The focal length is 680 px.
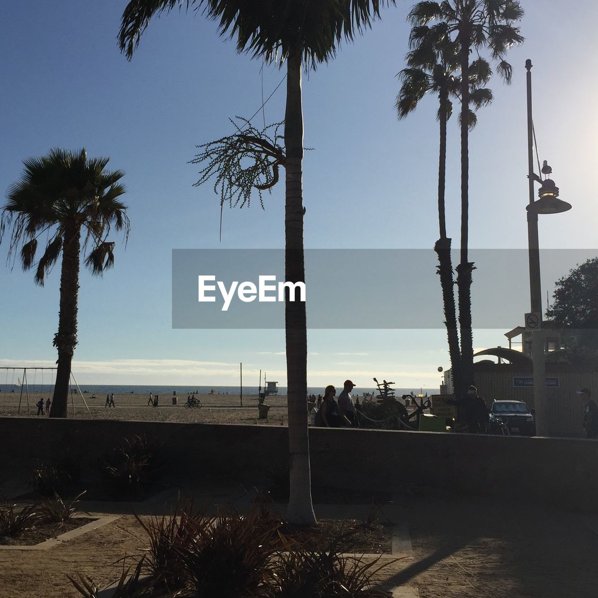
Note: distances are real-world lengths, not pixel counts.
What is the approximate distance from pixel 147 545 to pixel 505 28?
78.9 feet

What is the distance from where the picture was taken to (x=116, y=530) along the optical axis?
7.48m

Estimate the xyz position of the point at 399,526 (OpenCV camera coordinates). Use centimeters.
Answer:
(112, 256, 767)

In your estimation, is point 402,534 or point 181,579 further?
point 402,534

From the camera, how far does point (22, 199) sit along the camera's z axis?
20466 millimetres

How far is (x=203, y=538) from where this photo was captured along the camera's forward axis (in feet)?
15.8

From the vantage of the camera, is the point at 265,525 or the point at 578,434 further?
the point at 578,434

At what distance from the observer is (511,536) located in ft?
24.0

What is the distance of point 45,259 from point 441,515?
17.0m

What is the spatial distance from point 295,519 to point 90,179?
16.2 m

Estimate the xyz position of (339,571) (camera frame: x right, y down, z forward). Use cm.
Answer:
(27, 178, 448)

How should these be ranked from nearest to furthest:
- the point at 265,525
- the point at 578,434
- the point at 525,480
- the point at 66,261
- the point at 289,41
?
the point at 265,525, the point at 289,41, the point at 525,480, the point at 66,261, the point at 578,434

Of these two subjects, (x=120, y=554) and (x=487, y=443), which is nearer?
(x=120, y=554)

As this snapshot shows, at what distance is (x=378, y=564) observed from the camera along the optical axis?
596cm

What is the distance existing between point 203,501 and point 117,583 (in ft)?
13.3

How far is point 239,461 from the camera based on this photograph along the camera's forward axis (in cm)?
1050

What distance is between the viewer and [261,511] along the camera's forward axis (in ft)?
19.7

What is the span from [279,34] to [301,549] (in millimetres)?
5053

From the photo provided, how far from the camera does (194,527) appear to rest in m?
5.05

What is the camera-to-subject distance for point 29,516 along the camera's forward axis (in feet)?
24.5

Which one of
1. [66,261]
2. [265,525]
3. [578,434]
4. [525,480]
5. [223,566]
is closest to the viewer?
[223,566]

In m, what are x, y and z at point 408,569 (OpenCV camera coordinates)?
(0.93, 2.31, 5.84)

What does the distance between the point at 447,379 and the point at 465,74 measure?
1847 cm
